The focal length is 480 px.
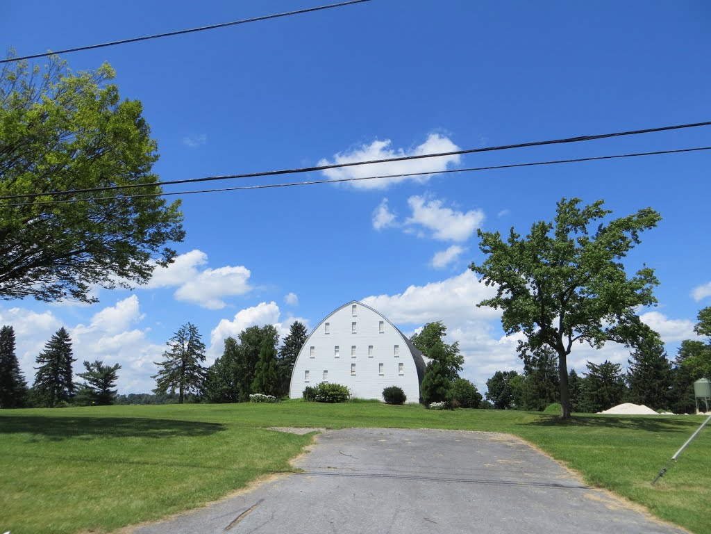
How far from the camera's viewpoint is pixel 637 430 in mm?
24547

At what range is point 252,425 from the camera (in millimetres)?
21734

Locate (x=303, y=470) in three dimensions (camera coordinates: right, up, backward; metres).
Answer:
(-1.23, -4.82, -11.45)

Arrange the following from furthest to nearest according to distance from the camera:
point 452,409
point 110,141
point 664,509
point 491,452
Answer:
1. point 452,409
2. point 110,141
3. point 491,452
4. point 664,509

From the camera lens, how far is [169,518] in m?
7.48

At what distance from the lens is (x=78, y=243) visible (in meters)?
17.4

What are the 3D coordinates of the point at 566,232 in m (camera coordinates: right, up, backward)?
(12.50, 2.03, -28.55)

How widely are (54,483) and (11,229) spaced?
10802 mm

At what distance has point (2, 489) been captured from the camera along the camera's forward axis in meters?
8.46

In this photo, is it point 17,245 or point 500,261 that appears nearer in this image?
point 17,245

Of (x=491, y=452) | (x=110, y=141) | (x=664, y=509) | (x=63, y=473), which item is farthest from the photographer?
(x=110, y=141)

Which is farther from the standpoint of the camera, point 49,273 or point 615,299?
point 615,299

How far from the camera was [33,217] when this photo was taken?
53.8ft

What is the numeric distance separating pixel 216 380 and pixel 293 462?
6705 centimetres

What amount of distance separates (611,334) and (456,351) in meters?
53.7

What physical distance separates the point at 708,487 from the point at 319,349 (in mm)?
49291

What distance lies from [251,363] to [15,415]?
56.6 metres

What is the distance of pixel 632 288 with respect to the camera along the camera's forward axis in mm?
25578

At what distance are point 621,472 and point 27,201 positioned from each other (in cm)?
1919

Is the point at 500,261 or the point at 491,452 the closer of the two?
the point at 491,452

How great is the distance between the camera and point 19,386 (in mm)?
72438

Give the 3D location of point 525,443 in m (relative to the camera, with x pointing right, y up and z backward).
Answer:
(6.16, -6.39, -17.52)

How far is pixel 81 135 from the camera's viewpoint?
56.7 ft
